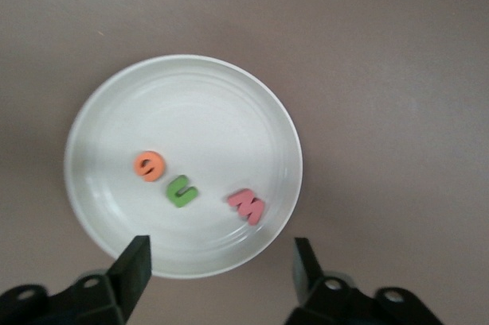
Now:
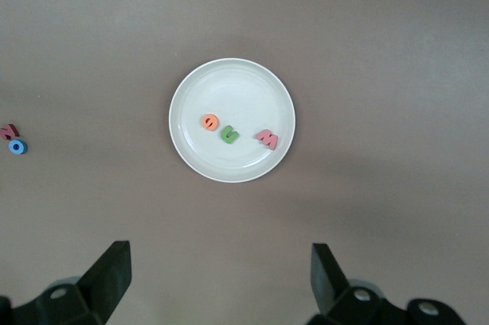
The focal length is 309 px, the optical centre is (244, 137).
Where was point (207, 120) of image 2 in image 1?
[144, 162]
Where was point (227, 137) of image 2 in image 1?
[177, 196]
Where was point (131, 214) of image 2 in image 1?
out of view
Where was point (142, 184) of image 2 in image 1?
[9, 264]
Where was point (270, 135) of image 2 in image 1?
[253, 200]
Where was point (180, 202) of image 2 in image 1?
hidden
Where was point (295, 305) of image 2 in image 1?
out of view
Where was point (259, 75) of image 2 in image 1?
[247, 95]
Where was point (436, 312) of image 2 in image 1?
on the gripper
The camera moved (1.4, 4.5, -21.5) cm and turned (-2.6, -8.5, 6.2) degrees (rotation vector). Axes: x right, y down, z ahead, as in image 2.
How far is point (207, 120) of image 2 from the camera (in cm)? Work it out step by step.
Match in image 1: (144, 162)
Lens distortion: small
Without the rotation = (144, 162) rotated by (2.6, 8.5, -6.2) degrees = (195, 155)
Disparity in y = 155 - 120 = 35 px
Pixels from centre = 155 - 137 = 18 px
Depth = (focal length * move down - pixels from centre * move ahead) / disparity = (309 * 4.5 - 18 * (-21.5)) / 35 = (1390.5 - (-387)) / 35 = 1777.5 / 35 = 50.8 cm
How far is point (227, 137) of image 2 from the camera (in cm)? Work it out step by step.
Match in image 1: (177, 196)
Lens distortion: small
Without the rotation = (177, 196) rotated by (2.6, 8.5, -6.2) degrees = (230, 185)
Disparity in y = 185 - 137 = 48 px
Pixels from centre = 185 - 137 = 48 px
Depth = (focal length * move down - pixels from centre * move ahead) / disparity = (309 * 4.5 - 48 * (-21.5)) / 48 = (1390.5 - (-1032)) / 48 = 2422.5 / 48 = 50.5 cm
